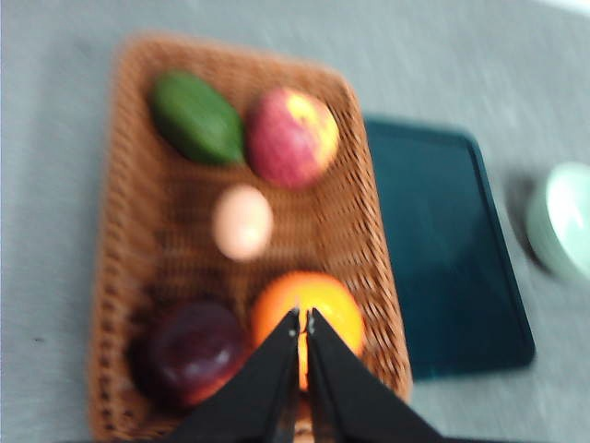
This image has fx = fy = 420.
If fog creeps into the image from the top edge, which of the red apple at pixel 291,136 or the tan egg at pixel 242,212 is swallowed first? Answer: the red apple
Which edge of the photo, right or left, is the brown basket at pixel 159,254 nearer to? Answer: left
